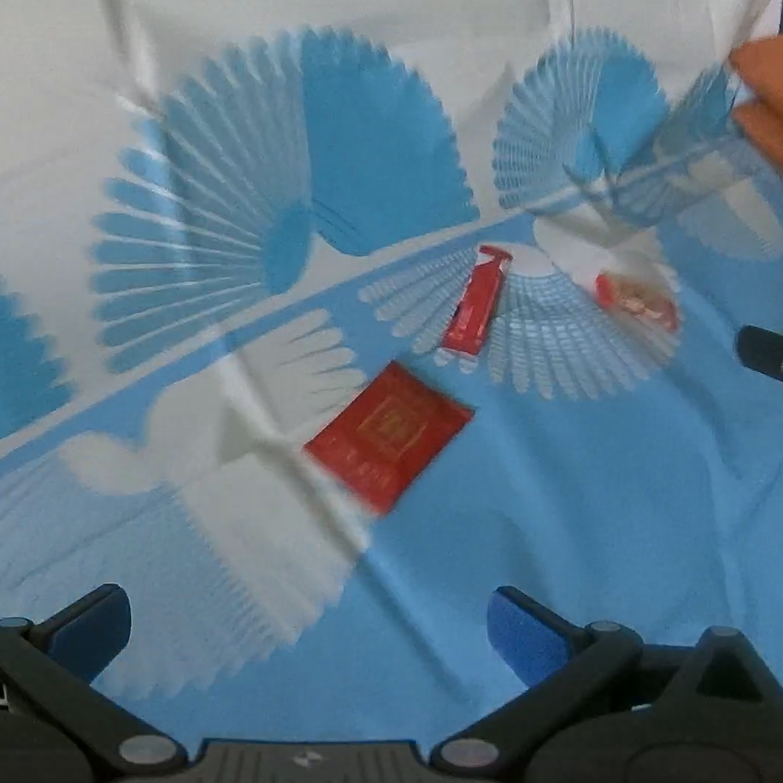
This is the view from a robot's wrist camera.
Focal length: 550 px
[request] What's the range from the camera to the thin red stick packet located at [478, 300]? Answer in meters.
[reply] 0.335 meters
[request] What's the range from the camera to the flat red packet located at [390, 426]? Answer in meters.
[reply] 0.295 meters
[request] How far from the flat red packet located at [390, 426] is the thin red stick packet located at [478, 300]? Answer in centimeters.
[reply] 11.5 centimeters
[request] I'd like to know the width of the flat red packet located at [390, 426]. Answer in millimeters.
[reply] 55 millimeters
